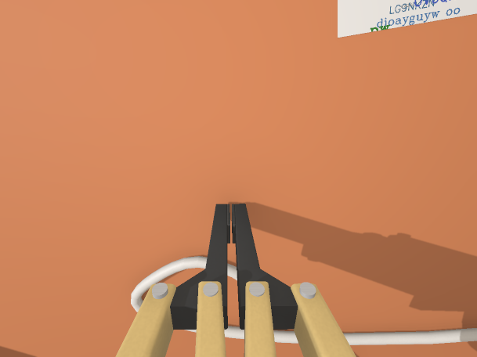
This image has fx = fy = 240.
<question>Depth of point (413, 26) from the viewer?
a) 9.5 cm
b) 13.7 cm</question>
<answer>a</answer>
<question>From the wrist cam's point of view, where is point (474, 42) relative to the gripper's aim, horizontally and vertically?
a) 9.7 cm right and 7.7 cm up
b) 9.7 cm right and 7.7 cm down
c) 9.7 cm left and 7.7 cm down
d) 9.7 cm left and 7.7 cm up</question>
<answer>a</answer>
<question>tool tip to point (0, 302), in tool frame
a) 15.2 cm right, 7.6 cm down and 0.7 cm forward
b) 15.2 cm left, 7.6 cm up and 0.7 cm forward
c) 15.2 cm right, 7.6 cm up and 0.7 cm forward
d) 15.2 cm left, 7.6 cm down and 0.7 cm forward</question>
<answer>d</answer>
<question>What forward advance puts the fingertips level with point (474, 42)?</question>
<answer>0.6 cm</answer>
